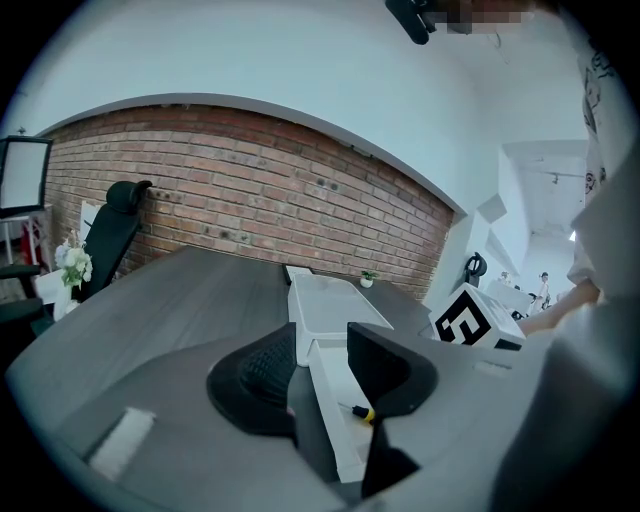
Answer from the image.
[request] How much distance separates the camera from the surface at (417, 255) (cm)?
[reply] The surface at (417, 255) sits about 96.8 centimetres away.
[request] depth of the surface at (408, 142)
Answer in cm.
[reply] Around 59.2 centimetres.
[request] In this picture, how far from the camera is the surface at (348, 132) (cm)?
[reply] Somewhere near 53.2 centimetres.
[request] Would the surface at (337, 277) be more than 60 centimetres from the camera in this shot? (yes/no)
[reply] Yes.
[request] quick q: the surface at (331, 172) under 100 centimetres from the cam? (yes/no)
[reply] Yes.
